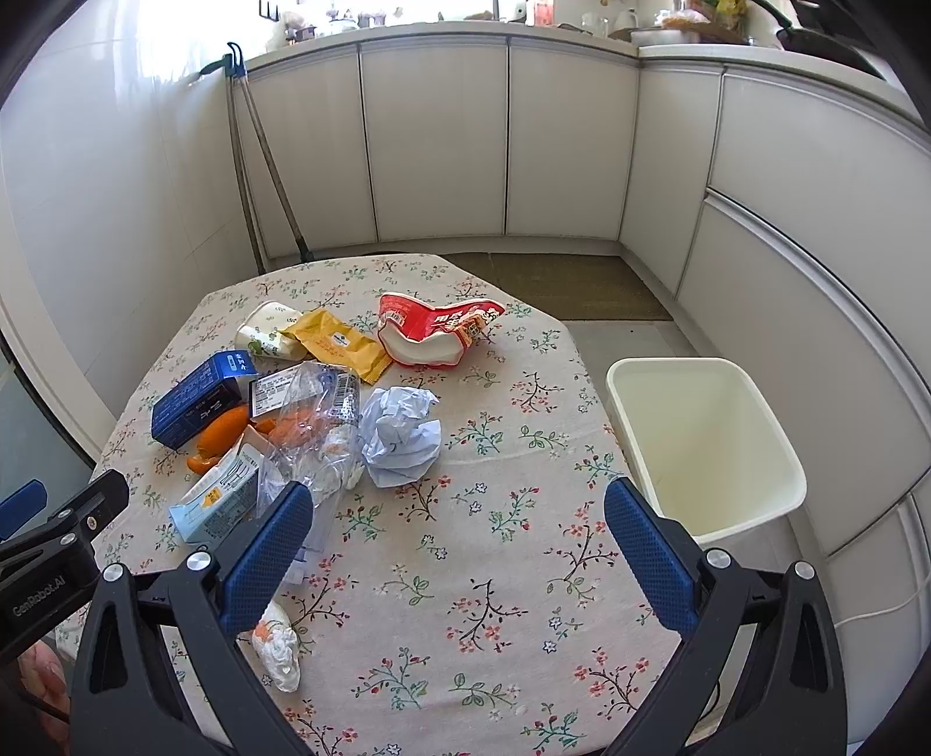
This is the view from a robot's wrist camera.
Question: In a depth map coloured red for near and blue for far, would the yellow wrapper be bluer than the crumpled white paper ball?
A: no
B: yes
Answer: B

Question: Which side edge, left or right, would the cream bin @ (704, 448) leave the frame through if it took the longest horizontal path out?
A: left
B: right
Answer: A

